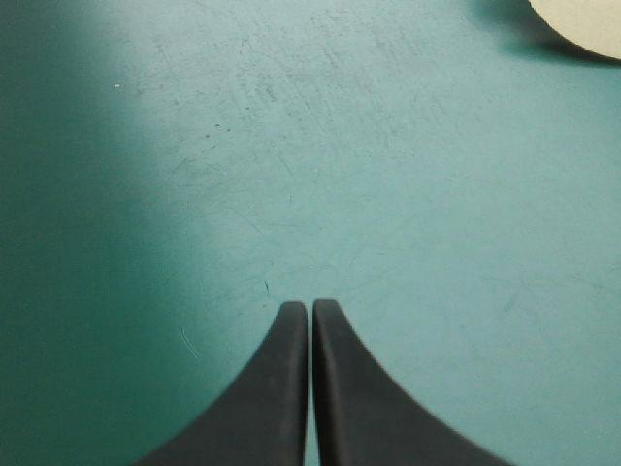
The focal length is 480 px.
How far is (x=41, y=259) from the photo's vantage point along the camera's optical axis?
0.305 metres

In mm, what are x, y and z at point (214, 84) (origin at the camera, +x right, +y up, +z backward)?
(-78, 106, -409)

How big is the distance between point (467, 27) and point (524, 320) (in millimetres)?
298

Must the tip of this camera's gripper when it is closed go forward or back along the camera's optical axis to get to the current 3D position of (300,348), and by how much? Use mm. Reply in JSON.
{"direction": "back", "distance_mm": 28}

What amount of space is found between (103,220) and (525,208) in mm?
284

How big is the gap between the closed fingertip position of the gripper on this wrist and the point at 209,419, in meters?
0.053

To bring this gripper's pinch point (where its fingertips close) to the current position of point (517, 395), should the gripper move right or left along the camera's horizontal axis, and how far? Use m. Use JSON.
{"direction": "right", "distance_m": 0.109}

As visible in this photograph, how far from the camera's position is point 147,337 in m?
0.274

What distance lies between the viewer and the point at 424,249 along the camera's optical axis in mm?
309

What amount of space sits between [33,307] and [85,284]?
0.030 metres

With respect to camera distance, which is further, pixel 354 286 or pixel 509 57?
pixel 509 57

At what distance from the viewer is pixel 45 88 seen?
0.407 metres

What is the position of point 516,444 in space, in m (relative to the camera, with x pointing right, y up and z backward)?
(0.104, -0.116, -0.240)

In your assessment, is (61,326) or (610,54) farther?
(610,54)

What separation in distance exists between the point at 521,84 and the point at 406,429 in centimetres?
40.2

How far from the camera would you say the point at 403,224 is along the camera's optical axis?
0.320 m

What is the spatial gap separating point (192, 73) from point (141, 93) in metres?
0.048

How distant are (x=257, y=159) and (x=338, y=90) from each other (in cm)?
10.1

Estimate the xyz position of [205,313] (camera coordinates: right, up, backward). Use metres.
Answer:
(-0.060, -0.061, -0.282)

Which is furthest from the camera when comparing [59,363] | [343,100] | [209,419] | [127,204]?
[343,100]

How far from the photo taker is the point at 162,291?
0.291 metres

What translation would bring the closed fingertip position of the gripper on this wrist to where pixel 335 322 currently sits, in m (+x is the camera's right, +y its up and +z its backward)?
(0.004, 0.007, 0.018)

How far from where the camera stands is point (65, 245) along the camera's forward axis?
0.311m

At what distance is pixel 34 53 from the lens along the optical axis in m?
0.436

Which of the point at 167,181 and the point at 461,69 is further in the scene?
the point at 461,69

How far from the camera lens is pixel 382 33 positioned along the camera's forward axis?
1.488ft

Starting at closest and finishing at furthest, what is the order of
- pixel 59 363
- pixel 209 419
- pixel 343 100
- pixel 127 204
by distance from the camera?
pixel 209 419
pixel 59 363
pixel 127 204
pixel 343 100
